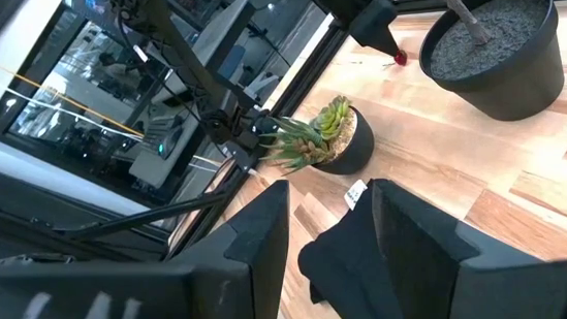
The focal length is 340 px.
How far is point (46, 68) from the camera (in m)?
3.023
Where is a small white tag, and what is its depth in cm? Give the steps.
Location: (357, 188)
Edges: (348, 203), (361, 181)
Size in the image = √((361 − 348)² + (203 − 181)²) = 26 px
Actual size ≈ 3.5 cm
Distance from the camera = focal length × actual size ÷ size in the image = 340 × 3.5 ÷ 26 = 45.8 cm
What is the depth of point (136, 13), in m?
0.524
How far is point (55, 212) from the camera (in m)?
2.755
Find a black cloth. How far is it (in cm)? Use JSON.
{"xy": [340, 259], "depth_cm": 39.0}
